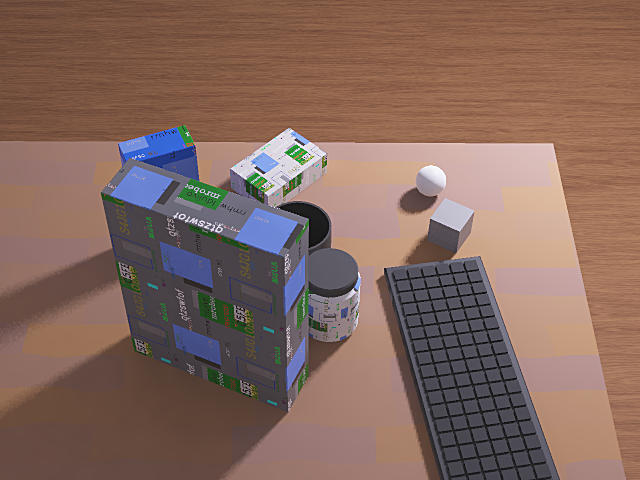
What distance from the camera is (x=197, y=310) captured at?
3.817 ft

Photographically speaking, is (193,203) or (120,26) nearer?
(193,203)

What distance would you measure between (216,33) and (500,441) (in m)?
1.734

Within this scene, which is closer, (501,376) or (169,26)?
(501,376)

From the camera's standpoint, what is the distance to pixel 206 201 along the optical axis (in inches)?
42.28

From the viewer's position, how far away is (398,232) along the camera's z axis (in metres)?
1.429

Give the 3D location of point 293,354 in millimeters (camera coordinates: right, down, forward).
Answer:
(-30, 128, 1175)

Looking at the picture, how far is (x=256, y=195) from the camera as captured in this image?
1.439 meters

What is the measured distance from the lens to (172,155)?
50.36 inches

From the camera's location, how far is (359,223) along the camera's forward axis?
4.721ft

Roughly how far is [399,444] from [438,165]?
1.528 ft

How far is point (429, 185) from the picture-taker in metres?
1.444

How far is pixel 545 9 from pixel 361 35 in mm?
502

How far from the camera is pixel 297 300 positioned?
44.06 inches

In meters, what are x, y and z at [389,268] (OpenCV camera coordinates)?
(0.091, 0.037, 1.368)

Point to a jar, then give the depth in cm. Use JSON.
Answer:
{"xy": [333, 294], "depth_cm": 123.3}

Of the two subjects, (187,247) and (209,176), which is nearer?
(187,247)

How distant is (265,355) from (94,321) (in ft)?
0.899
